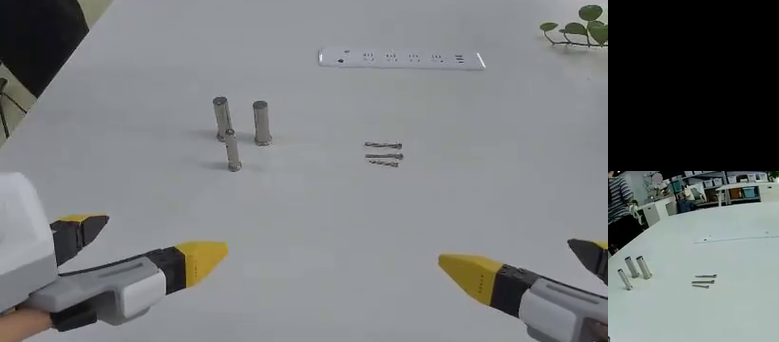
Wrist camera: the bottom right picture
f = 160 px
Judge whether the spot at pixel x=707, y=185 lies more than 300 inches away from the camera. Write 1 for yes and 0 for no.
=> 0
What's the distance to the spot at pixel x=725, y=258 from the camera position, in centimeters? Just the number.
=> 41.3
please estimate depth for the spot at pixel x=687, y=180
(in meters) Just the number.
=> 5.188
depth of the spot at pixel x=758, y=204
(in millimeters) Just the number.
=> 924
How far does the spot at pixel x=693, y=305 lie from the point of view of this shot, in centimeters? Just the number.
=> 28.8
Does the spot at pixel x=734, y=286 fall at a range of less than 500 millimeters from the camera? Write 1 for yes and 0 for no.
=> 1
